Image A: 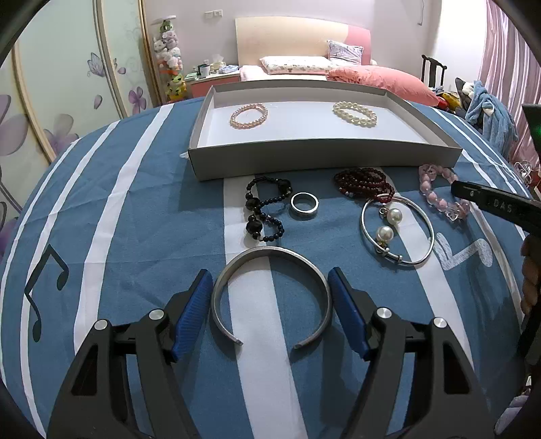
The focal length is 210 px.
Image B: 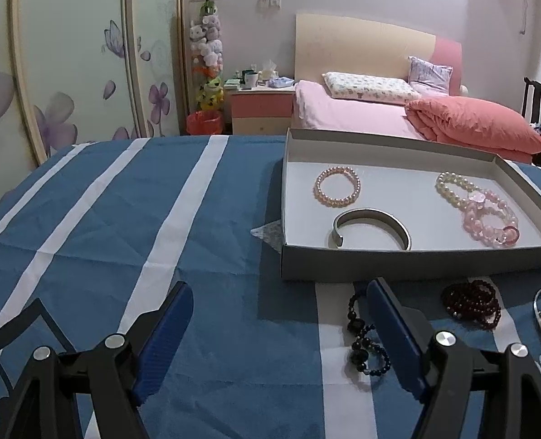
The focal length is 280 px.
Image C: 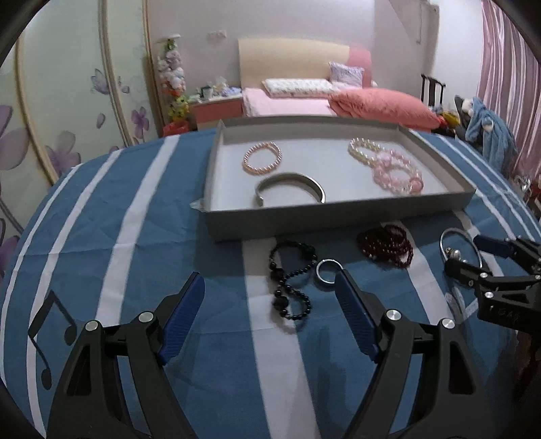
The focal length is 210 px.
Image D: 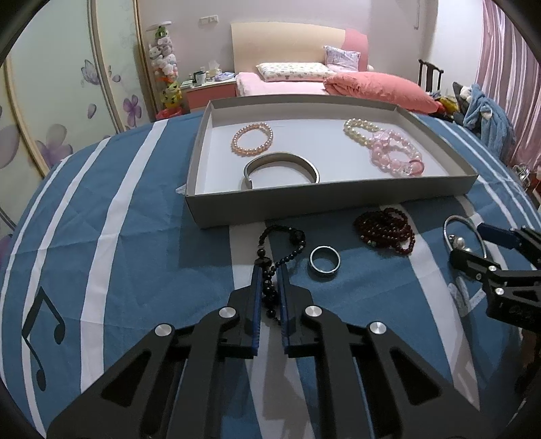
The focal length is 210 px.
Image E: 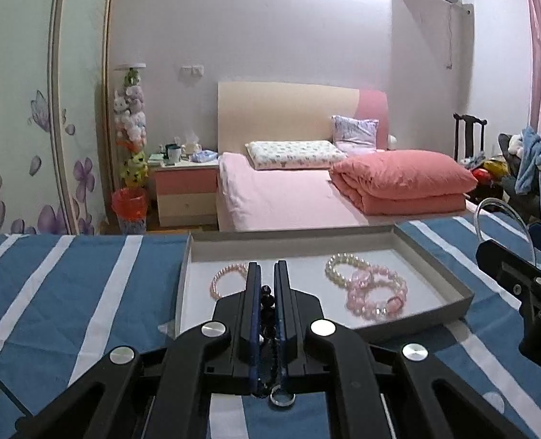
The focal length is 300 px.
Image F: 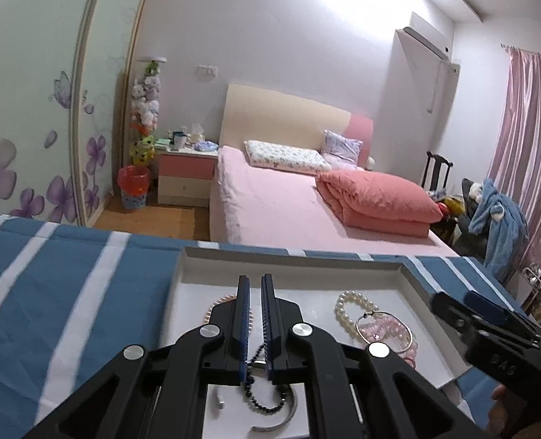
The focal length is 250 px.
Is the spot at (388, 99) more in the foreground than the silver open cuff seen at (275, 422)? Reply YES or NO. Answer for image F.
NO
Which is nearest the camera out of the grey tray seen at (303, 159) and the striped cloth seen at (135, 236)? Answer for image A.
The nearer one is the striped cloth.
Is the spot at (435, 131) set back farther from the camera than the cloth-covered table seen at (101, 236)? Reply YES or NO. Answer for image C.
YES
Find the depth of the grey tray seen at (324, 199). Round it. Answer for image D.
Roughly 14 centimetres from the viewpoint.
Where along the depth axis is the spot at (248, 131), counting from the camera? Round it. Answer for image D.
Close to 25 centimetres.
